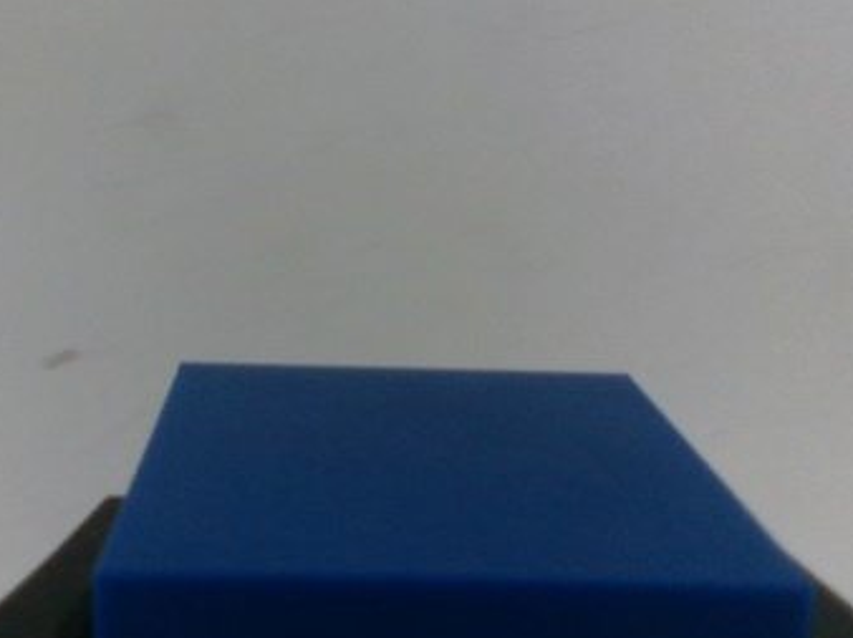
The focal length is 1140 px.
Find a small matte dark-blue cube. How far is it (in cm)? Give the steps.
Location: (432, 551)
Edges: (104, 551), (778, 551)
Span in the image = 778 − 104 = 674 px
Real span ≈ 5.8 cm
Distance from the camera = focal length × real span / span in the image = 1140 × 5.8 / 674 = 9.8 cm
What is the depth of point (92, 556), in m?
0.103
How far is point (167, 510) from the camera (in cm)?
9.8
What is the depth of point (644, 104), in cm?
26.0
